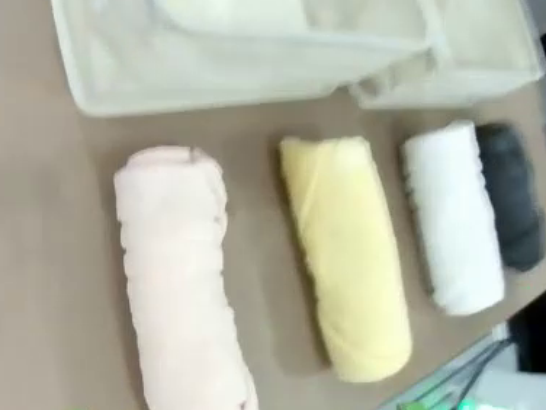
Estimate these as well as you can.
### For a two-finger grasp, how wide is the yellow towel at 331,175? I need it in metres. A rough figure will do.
0.08

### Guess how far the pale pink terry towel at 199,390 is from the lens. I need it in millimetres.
334

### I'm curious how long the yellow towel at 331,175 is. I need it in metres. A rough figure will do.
0.21

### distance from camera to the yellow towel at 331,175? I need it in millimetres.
424

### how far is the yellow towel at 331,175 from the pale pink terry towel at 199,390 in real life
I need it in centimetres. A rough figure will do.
21

